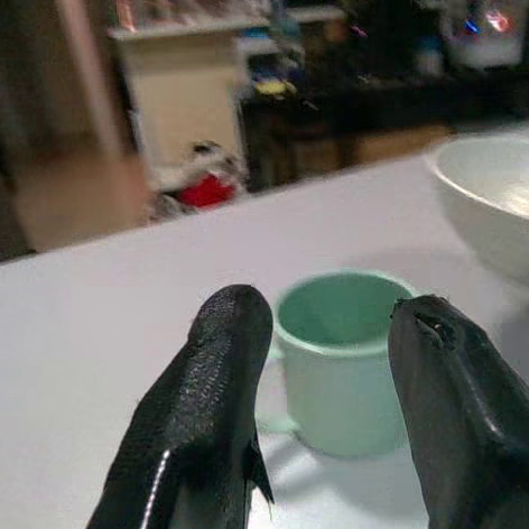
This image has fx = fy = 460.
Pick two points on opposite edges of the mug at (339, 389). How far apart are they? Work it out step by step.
True size ≈ 11.0 cm
Opposite edges: (335, 456), (348, 271)
Size in the image = √((348 - 335)² + (456 - 271)²) = 185 px
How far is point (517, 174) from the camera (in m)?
0.356
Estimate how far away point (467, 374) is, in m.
0.066
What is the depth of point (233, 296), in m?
0.089
